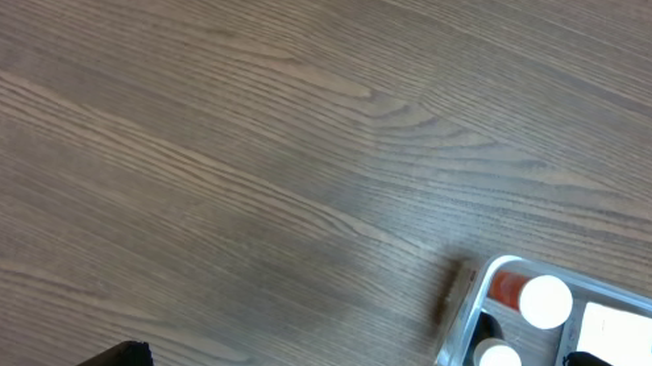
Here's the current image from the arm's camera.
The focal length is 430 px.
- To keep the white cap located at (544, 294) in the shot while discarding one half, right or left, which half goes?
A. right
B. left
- B
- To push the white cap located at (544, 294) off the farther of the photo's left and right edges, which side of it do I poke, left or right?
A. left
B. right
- B
